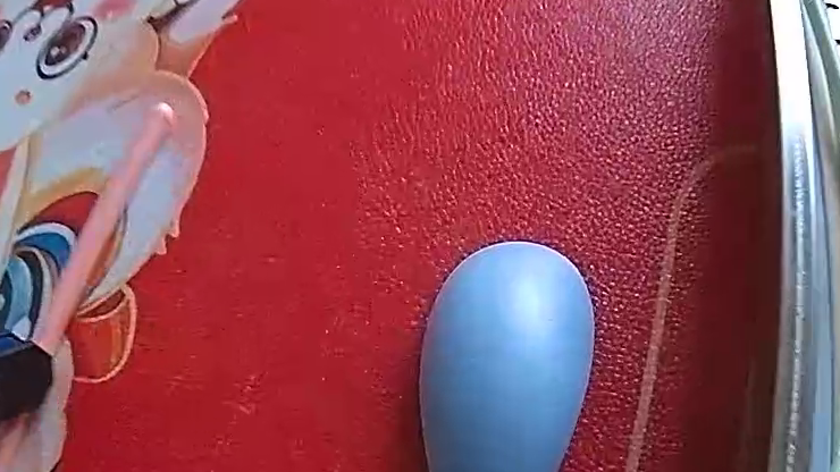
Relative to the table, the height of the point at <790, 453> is 4cm.
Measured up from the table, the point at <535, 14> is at 0cm.
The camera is 15cm above the table.
